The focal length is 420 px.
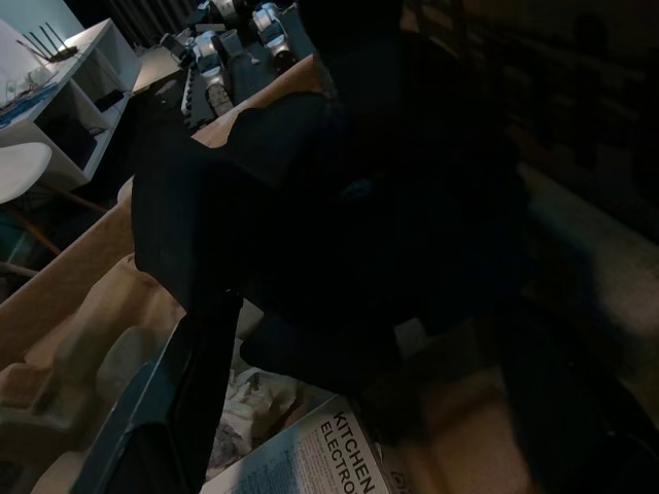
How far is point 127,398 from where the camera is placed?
0.07 meters

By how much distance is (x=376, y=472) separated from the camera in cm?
10.7

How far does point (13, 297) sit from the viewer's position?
246 millimetres

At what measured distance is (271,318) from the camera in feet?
0.33

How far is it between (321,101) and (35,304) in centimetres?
24.4

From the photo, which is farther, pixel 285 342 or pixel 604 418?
pixel 285 342

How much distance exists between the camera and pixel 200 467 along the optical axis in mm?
76

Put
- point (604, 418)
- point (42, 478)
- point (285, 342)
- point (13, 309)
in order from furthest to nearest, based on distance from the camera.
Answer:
point (13, 309), point (42, 478), point (285, 342), point (604, 418)

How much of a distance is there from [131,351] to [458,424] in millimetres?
124

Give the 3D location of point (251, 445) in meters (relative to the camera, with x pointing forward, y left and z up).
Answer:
(0.137, 0.026, -0.067)

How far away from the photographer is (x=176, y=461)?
0.228ft

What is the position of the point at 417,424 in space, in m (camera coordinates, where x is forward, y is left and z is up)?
(0.124, -0.026, -0.055)

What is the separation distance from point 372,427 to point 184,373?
5.6 centimetres

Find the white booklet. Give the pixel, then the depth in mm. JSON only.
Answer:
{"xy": [330, 457], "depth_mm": 110}

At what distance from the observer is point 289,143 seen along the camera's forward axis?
3.51 inches

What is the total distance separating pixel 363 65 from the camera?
0.277 ft

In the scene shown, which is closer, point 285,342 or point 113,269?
point 285,342

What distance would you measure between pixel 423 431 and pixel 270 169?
3.51 inches
